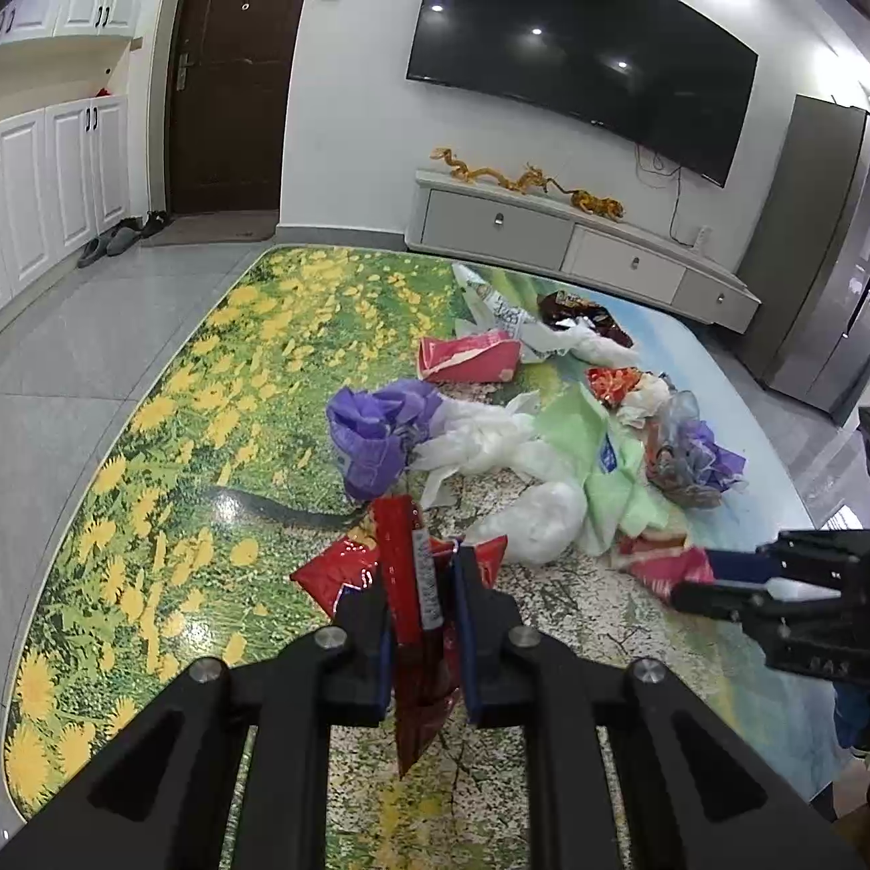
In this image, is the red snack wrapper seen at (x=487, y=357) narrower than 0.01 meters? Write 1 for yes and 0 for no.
0

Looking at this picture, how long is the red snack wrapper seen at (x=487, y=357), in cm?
7.4 centimeters

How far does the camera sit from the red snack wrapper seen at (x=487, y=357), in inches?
11.2 inches

